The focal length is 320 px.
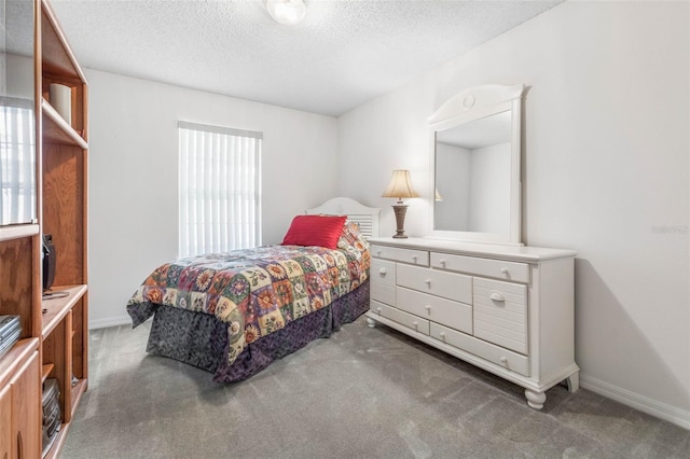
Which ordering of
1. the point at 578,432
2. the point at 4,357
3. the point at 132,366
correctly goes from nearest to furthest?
the point at 4,357 → the point at 578,432 → the point at 132,366

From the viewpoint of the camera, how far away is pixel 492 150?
2.40 m

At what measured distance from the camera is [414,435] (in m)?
1.49

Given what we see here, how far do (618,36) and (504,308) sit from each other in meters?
1.65

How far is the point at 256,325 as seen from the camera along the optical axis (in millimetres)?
2049

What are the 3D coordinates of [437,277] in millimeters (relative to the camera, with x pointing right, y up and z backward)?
(644, -335, -2217)

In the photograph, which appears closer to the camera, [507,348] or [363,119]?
[507,348]

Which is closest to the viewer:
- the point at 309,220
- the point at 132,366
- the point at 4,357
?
the point at 4,357

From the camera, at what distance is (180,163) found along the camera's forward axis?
337 centimetres

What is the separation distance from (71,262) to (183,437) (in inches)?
46.2

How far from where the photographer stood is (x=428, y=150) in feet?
9.85

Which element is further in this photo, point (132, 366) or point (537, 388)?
point (132, 366)

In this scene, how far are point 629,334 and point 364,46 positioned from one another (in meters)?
2.61

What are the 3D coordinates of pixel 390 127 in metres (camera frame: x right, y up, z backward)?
(0.50, 1.12, -3.47)

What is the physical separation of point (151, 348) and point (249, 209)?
6.04 ft

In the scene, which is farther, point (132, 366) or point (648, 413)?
point (132, 366)

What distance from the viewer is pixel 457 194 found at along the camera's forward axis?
271cm

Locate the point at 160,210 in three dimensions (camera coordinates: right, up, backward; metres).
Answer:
(-1.91, 0.19, -3.27)

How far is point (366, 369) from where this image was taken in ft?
6.98

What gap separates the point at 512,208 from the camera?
2252mm

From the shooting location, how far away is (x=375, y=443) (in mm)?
1439

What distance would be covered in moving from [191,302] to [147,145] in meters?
1.94

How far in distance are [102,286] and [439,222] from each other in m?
3.21
